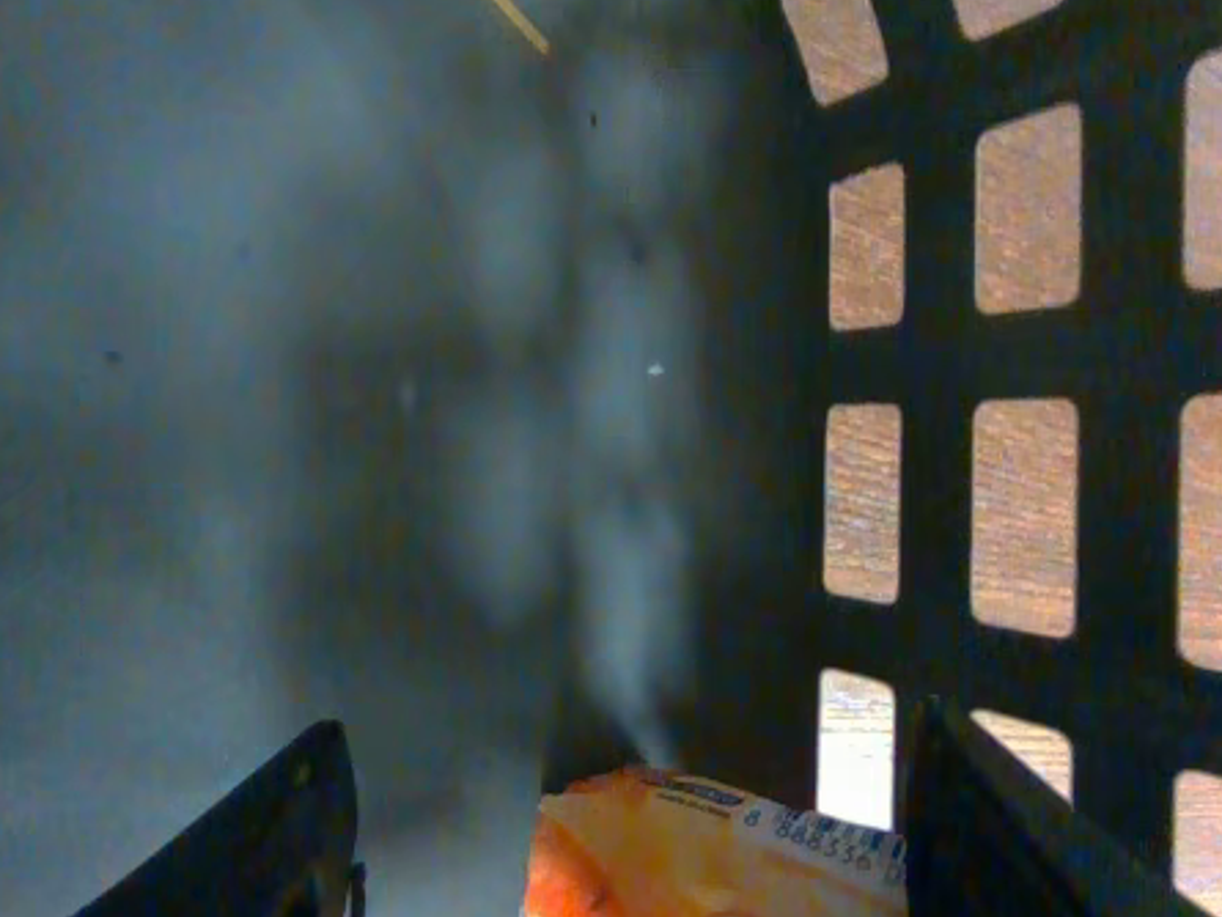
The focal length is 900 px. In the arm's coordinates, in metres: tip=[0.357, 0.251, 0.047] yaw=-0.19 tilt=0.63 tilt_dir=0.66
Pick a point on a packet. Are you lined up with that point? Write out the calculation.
Packet: pixel (676, 863)
Going straight down, the gripper lands at: (509, 697)
Gap right in the picture ~ 0.009 m
Gap up in the picture ~ -0.011 m
Picture right, in the arm's axes = (cos(yaw), sin(yaw)) = (cos(-0.19), sin(-0.19)) = (0.982, -0.189)
Picture up, in the arm's axes = (-sin(yaw), cos(yaw)) = (0.189, 0.982)
Move = gap right * picture right + gap up * picture up = 0.009 * (0.982, -0.189) + (-0.011) * (0.189, 0.982) = (0.007, -0.013) m
Goal = tip + move = (0.357, 0.251) + (0.007, -0.013) = (0.364, 0.238) m
Distance to move = sqrt(0.007**2 + (-0.013)**2) = 0.015 m
Lined up (within 0.02 m)? 0.015 < 0.02, so yes
